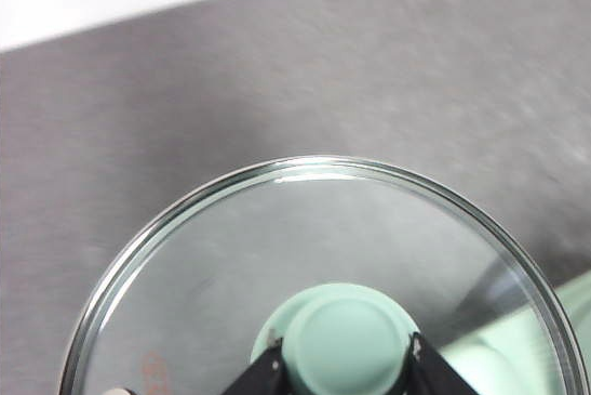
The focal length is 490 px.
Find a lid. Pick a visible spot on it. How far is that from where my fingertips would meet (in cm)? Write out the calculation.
Where the fingertips would meet: at (351, 352), depth ~ 12.3 cm
Lid: at (232, 265), depth ~ 16.1 cm
Ahead = object depth - fingertip depth = 16.1 - 12.3 = 3.8 cm
Right of the fingertips ~ -3.9 cm
Down from the fingertips ~ -1.9 cm
Total distance = sqrt(ahead**2 + right**2 + down**2) = sqrt(3.8**2 + (-3.9)**2 + (-1.9)**2) = 5.8 cm
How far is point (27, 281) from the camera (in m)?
0.34
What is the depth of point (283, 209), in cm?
17.0
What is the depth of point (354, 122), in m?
0.42
